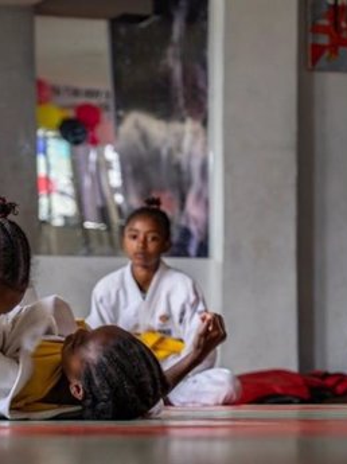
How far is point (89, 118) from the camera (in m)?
8.797
